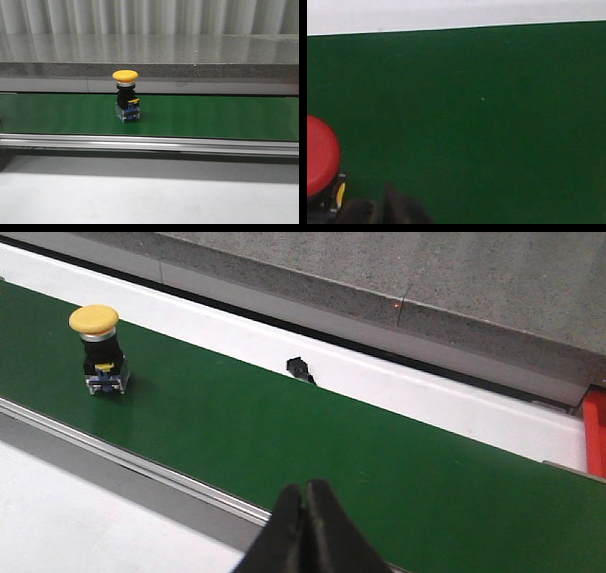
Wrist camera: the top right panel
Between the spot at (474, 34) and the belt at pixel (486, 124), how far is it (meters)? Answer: About 0.065 m.
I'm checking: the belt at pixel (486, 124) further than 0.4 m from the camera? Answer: no
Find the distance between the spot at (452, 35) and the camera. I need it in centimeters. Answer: 34.4 cm from the camera.
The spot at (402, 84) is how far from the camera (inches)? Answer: Approximately 12.6 in.
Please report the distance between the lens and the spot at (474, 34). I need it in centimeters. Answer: Estimated at 34.7 cm.
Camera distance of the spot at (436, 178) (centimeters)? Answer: Its depth is about 29.5 cm.
